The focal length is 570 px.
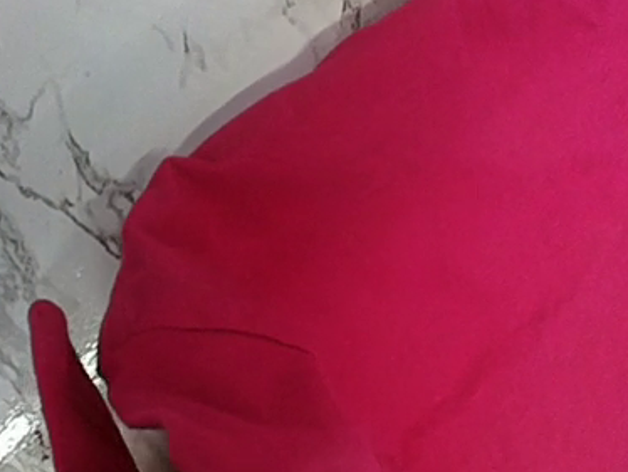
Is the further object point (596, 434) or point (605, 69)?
point (596, 434)

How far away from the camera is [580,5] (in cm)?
19.2

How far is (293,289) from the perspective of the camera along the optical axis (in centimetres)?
18.9

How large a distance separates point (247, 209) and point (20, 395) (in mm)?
110

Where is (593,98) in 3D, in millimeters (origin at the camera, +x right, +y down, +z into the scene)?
(113, -54, 205)

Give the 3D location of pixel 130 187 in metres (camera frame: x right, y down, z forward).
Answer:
(-0.060, -0.016, 0.179)

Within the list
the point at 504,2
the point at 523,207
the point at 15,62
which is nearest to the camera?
the point at 15,62

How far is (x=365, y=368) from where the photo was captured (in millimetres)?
205

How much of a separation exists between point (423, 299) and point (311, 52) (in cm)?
9.6

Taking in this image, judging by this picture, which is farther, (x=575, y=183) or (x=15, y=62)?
(x=575, y=183)

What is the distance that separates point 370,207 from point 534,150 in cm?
6.9

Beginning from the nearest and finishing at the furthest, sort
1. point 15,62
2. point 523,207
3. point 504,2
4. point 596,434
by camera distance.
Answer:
point 15,62 → point 504,2 → point 523,207 → point 596,434

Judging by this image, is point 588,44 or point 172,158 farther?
point 588,44

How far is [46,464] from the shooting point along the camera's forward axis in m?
0.192

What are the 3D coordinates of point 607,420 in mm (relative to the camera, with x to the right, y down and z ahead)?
(149, 92, 250)

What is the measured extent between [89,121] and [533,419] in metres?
0.219

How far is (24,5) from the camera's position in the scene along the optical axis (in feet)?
0.518

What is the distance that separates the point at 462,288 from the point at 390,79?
8.1cm

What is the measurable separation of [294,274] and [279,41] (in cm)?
7.8

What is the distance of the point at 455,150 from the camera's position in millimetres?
193

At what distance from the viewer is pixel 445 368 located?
215 millimetres

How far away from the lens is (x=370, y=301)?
0.654ft

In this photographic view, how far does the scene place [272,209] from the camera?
0.598 ft
